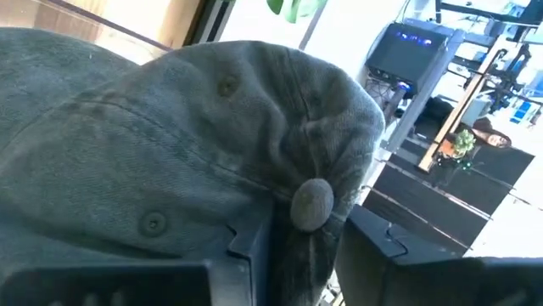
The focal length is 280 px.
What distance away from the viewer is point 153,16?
0.701 ft

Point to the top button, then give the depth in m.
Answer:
(313,204), 0.081 m

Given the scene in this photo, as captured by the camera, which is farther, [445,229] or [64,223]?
[445,229]

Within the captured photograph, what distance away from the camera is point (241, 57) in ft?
0.34

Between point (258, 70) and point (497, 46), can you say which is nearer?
point (258, 70)

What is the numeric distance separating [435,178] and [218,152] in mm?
3292

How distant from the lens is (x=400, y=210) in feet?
10.24

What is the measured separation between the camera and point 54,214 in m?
0.10

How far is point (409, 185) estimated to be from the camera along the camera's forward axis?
9.974ft

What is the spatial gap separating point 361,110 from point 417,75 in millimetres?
2512

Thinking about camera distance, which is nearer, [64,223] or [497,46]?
[64,223]

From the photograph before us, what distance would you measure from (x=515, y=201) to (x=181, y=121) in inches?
134.08

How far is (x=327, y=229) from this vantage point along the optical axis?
0.08 m

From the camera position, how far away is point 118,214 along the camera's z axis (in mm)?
95

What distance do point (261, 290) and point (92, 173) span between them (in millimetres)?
71

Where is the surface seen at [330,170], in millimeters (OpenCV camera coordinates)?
(17, 5, 88)

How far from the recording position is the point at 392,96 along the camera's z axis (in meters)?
2.50

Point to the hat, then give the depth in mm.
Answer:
[170,145], 97 mm

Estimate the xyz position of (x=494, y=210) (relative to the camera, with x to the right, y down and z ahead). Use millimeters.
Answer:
(2096, 538, 2635)
